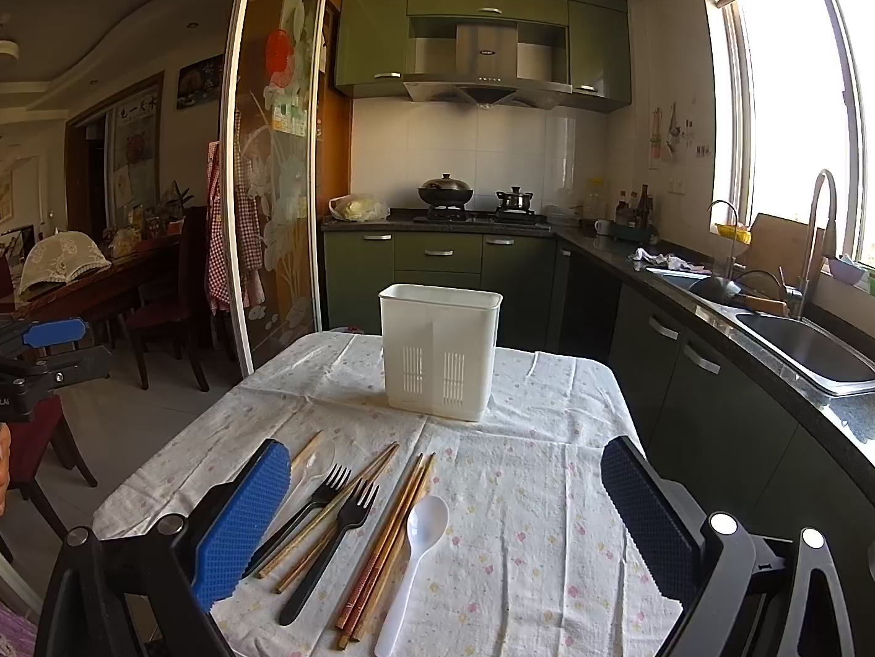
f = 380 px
> Point to a white caddy.
[439, 352]
> What's the camera depth reading for the counter at [739, 356]?
21.0 inches.
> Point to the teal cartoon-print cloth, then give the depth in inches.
I can't see the teal cartoon-print cloth here.
> Locate a white spoon with one point.
[413, 569]
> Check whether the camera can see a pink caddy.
No.
